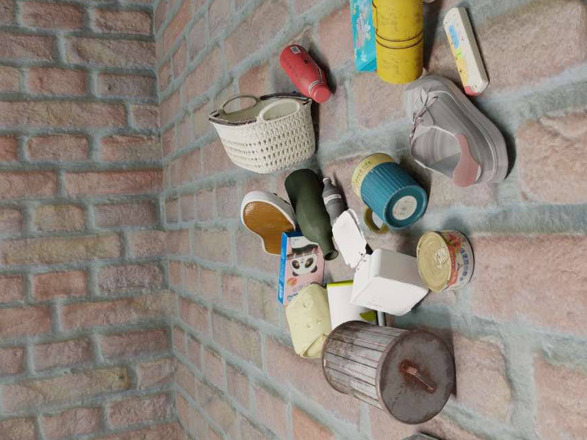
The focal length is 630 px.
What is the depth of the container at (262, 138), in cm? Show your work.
Edge pixels: (208, 119), (312, 119)
Physical size ≈ 22.1 cm
Size in the image = 312 − 208 = 104 px
Distance from the camera = focal length × physical size ÷ size in the image = 630 × 22.1 ÷ 104 = 133.9 cm
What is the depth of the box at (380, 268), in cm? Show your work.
Edge pixels: (332, 224), (426, 296)
Physical size ≈ 18.1 cm
Size in the image = √((426 − 332)² + (296 − 224)²) = 118 px
Distance from the camera = focal length × physical size ÷ size in the image = 630 × 18.1 ÷ 118 = 96.6 cm
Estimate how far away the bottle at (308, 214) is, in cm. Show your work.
Edge pixels: (298, 169), (329, 260)
Physical size ≈ 19.2 cm
Size in the image = √((329 − 298)² + (260 − 169)²) = 96 px
Distance from the camera = focal length × physical size ÷ size in the image = 630 × 19.2 ÷ 96 = 126.0 cm
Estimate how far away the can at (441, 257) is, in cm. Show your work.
Edge pixels: (444, 230), (444, 290)
Physical size ≈ 8.6 cm
Size in the image = 290 − 230 = 60 px
Distance from the camera = focal length × physical size ÷ size in the image = 630 × 8.6 ÷ 60 = 90.3 cm
